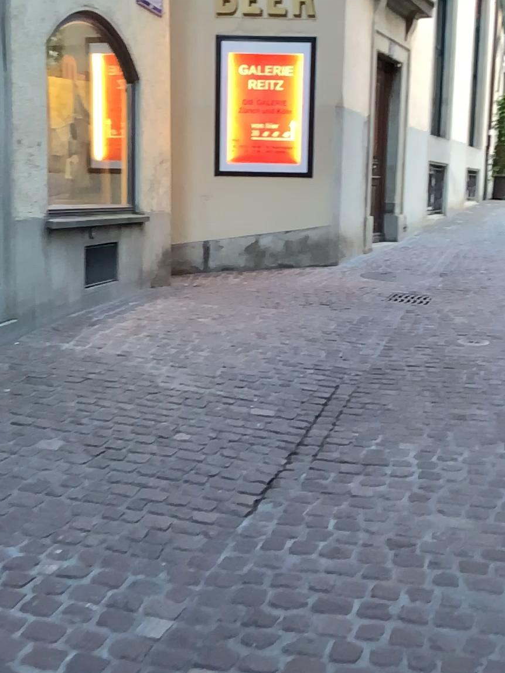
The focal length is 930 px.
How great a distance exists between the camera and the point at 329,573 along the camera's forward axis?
9.49ft

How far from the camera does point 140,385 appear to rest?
15.9 ft

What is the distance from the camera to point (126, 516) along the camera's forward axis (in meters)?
3.27

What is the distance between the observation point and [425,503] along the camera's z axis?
3.42 metres

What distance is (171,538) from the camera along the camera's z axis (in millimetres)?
3124

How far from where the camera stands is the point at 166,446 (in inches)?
157

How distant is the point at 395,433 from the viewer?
422 centimetres

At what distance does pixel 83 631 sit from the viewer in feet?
8.32

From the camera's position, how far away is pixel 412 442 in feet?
13.5
